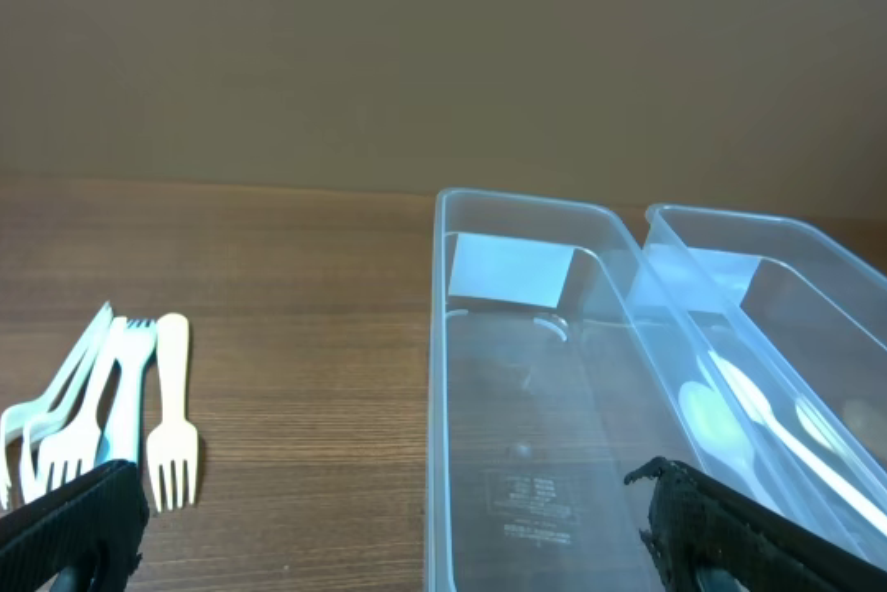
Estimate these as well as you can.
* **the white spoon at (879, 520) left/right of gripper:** Right
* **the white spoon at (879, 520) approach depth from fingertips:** 141 millimeters
